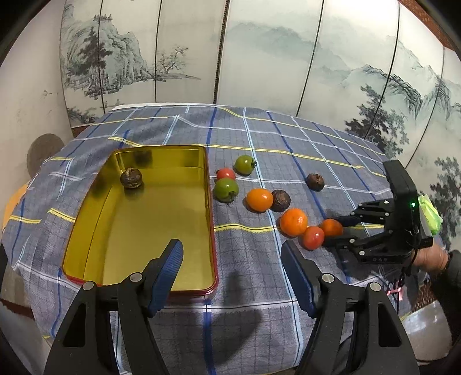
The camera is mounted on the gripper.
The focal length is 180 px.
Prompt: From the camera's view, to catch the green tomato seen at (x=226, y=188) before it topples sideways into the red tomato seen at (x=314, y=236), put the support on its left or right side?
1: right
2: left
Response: 1

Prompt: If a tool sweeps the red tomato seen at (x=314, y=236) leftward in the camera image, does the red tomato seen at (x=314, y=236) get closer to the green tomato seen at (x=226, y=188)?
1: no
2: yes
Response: 2

